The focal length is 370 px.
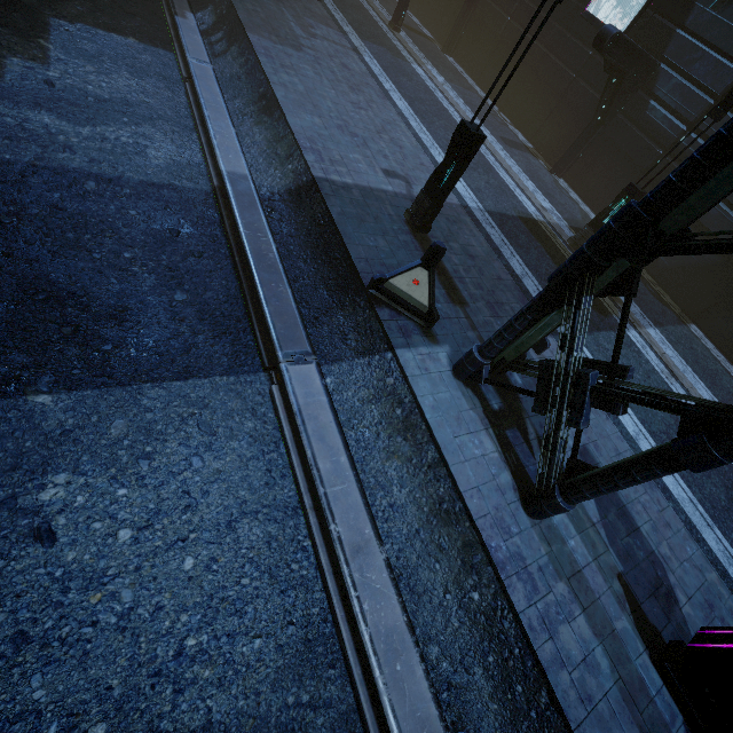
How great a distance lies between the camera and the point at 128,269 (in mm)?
6590

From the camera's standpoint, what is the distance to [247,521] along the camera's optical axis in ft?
17.0

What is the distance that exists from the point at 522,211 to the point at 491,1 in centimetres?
1643

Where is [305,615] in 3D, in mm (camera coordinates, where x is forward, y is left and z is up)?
(4852, 811, -3298)

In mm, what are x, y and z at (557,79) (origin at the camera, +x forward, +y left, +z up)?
(17859, -9292, 13981)

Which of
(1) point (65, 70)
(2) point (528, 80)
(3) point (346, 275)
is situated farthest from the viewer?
(2) point (528, 80)

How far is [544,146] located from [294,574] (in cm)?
2232

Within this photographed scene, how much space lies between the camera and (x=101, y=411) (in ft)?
17.0

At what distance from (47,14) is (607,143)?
20.5 metres

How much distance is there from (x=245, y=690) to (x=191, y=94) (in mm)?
13211

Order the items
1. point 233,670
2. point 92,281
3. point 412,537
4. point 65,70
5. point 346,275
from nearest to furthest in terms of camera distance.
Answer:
point 233,670 < point 412,537 < point 92,281 < point 346,275 < point 65,70

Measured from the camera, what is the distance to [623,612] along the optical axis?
5.64 metres

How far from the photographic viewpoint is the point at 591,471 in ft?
19.1

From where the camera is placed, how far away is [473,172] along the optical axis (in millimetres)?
13484

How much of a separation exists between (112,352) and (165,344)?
738mm

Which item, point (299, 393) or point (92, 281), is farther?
point (92, 281)

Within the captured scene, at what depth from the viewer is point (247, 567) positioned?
488 cm

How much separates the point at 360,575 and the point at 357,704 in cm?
151

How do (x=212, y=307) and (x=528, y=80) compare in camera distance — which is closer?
(x=212, y=307)

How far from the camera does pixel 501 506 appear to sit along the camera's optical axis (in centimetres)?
577

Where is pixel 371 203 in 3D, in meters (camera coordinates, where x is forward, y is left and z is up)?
(9.22, -0.13, 4.11)

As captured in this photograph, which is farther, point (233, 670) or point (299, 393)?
point (299, 393)

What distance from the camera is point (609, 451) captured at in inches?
303
